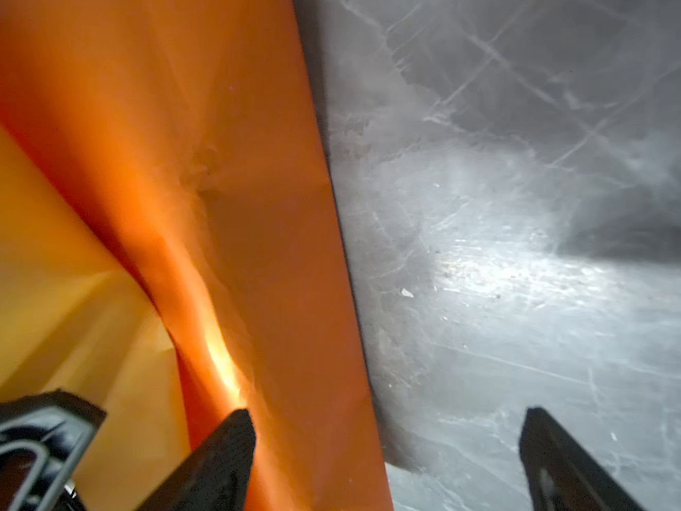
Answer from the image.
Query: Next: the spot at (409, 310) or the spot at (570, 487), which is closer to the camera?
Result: spot at (570, 487)
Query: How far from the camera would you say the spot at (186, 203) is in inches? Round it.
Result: 5
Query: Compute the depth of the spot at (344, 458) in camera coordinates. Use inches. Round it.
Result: 7
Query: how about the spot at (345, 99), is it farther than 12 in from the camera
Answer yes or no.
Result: No.
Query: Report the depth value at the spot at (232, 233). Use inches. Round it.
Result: 5
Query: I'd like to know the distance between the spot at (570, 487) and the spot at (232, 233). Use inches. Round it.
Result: 5
